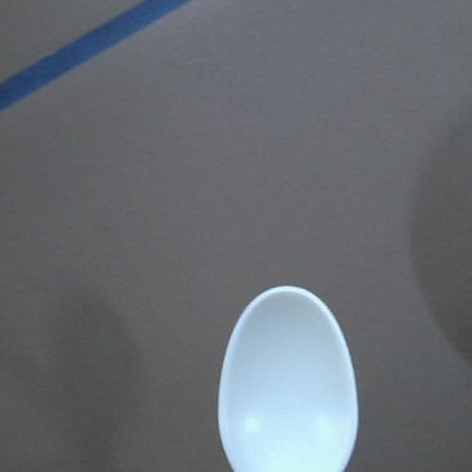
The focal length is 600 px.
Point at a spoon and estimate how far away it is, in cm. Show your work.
Location: (288, 414)
Edge pixels: (219, 434), (357, 434)
Span in pixels = 357 - 219 = 138 px
Physical span ≈ 3.4 cm
Distance from the camera = focal length × physical span / span in pixels = 600 × 3.4 / 138 = 14.8 cm
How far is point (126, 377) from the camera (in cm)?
22.9
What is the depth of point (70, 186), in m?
0.24
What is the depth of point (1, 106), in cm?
23.8
